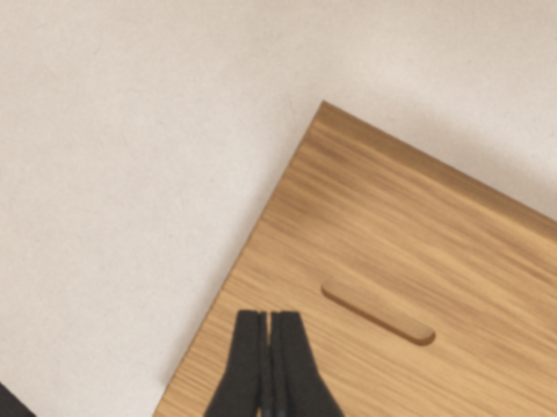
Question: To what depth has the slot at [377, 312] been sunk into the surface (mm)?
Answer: 4

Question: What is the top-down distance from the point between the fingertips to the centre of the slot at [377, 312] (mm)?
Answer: 36

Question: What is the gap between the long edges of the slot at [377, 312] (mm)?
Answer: 9

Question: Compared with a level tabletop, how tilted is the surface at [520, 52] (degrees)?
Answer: 0

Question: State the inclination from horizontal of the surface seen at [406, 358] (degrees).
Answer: 0

